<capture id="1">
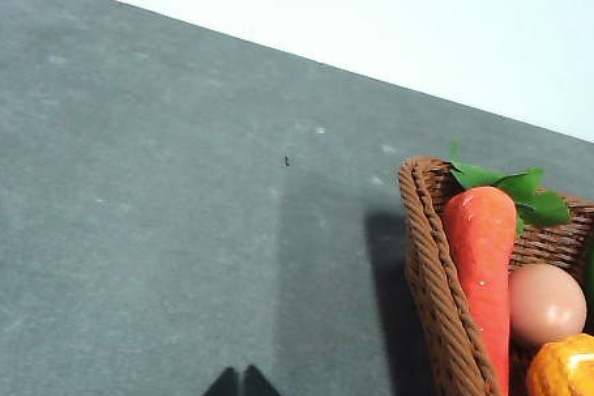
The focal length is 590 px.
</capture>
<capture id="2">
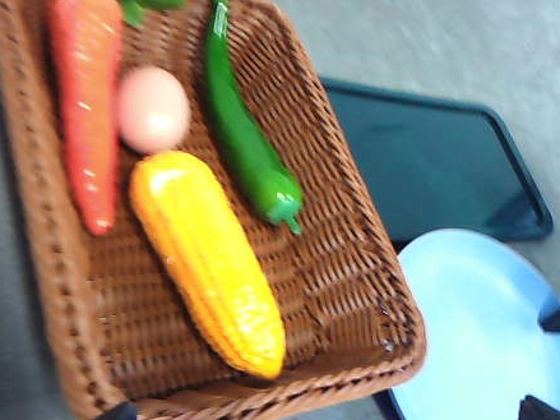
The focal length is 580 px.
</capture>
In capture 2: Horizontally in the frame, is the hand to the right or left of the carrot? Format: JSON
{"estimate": "right"}
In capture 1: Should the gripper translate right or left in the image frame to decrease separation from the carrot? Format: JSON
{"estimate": "right"}
